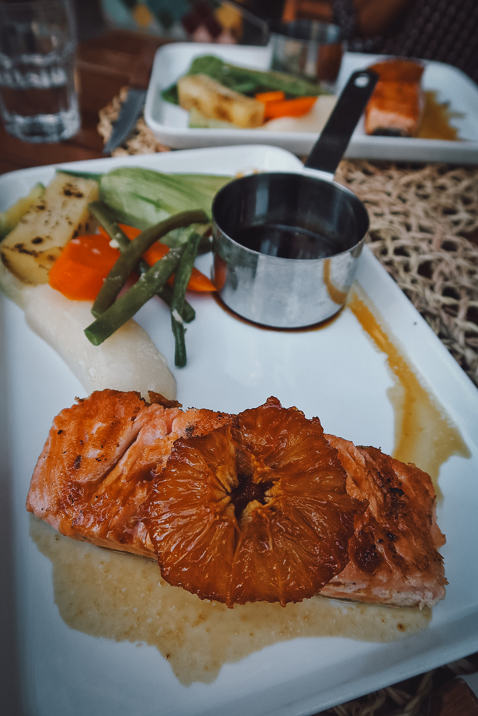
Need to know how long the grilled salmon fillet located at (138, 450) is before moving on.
5.4 inches
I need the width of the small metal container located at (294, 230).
3.0 inches
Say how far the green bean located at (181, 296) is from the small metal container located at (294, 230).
2.9 inches
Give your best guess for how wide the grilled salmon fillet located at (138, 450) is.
2.1 inches
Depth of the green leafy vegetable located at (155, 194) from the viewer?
12.2 inches
